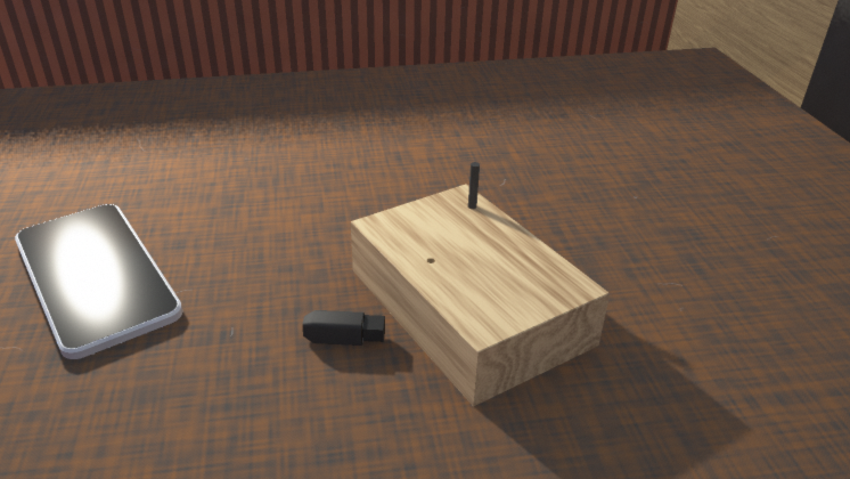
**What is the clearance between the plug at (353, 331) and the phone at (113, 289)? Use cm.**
7.7 cm

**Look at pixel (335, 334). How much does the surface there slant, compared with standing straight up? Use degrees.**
0 deg

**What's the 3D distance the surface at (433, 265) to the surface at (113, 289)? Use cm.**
19.9 cm

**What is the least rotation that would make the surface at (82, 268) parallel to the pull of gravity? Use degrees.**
90 deg

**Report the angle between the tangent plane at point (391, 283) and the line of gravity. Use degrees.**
0 deg

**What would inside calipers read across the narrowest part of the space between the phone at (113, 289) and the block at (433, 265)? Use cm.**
10.9 cm

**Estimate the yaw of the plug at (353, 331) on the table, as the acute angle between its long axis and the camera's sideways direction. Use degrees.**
2 deg

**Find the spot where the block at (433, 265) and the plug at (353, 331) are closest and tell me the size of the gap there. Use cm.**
1.1 cm

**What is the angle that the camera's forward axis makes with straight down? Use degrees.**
55 deg

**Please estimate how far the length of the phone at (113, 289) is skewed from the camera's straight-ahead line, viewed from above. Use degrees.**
37 deg

